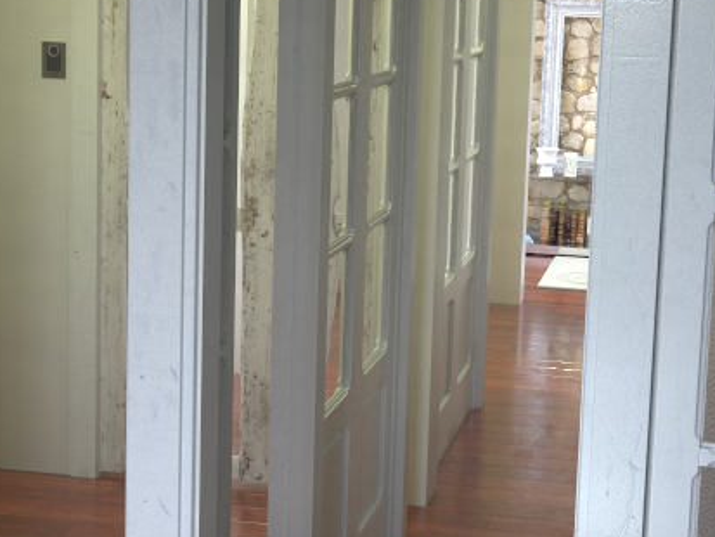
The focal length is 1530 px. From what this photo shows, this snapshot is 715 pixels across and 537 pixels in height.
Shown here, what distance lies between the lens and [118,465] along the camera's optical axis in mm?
5982

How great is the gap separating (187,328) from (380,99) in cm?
283

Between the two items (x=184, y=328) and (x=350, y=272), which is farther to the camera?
(x=350, y=272)

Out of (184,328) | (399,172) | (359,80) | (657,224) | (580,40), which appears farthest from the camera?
(580,40)

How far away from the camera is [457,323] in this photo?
6392 mm

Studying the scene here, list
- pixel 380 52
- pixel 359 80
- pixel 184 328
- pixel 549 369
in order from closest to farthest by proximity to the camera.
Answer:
pixel 184 328 → pixel 359 80 → pixel 380 52 → pixel 549 369

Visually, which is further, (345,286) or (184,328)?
(345,286)

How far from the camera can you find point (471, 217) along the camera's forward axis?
669 centimetres

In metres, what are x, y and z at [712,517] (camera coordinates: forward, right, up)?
(2.58, 0.60, -0.42)

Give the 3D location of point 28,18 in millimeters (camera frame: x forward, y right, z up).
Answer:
(5707, -1194, 916)

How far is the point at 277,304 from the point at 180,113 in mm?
1350

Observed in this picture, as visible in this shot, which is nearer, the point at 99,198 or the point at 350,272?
the point at 350,272

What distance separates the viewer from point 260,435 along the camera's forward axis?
5.83 metres

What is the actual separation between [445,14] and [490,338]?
3.18m

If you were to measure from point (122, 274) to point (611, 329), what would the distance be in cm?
354

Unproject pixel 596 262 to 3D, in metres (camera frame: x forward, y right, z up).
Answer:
(2.53, 0.40, 0.01)

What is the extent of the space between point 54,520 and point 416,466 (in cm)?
128

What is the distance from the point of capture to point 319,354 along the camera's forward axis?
13.0 feet

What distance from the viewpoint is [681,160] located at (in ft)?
8.09

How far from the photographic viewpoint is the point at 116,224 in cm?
581

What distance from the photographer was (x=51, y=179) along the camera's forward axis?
580 centimetres

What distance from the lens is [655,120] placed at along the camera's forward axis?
8.05 feet

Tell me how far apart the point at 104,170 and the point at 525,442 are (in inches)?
82.3
